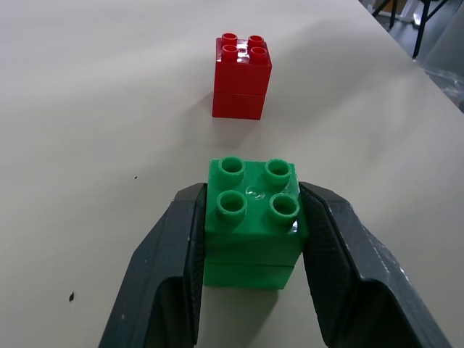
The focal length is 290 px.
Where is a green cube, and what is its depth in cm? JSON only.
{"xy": [251, 221], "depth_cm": 8.7}
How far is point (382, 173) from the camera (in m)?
0.161
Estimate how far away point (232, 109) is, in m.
0.179
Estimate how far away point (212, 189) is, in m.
0.096
